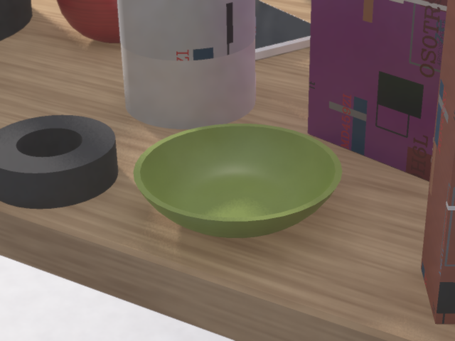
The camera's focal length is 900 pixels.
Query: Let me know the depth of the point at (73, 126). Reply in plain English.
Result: That's 45.5 cm.
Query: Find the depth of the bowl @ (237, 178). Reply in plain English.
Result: Roughly 43.5 cm from the viewpoint.
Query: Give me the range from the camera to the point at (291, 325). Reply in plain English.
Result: About 35.7 cm.
